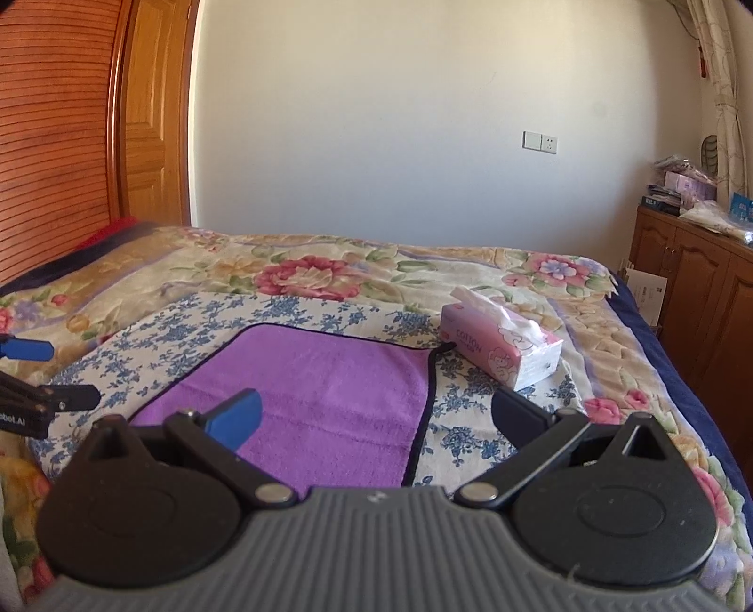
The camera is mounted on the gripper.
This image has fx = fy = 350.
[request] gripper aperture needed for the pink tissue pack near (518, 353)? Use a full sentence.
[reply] The pink tissue pack near (518, 353) has a width of 8.1 cm.
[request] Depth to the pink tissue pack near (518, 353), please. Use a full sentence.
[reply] In this image, the depth of the pink tissue pack near (518, 353) is roughly 37.0 cm.
